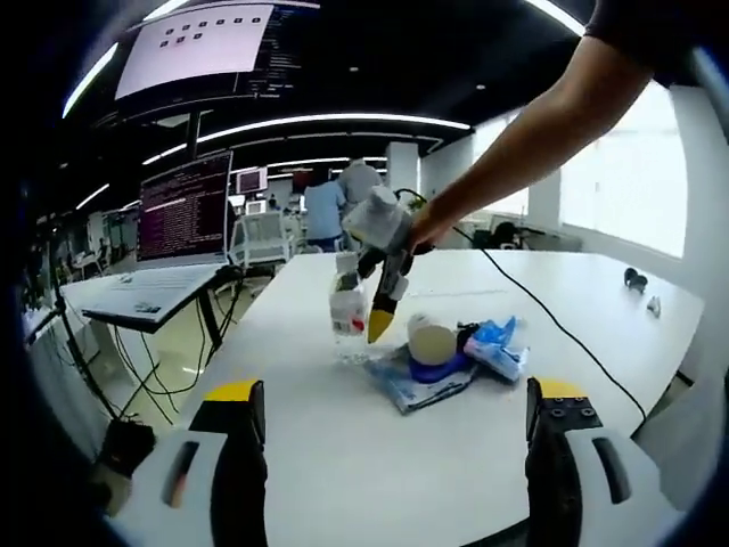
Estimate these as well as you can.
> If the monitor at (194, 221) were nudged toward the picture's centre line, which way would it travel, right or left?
right
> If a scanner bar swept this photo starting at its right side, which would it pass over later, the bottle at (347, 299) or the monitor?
the monitor
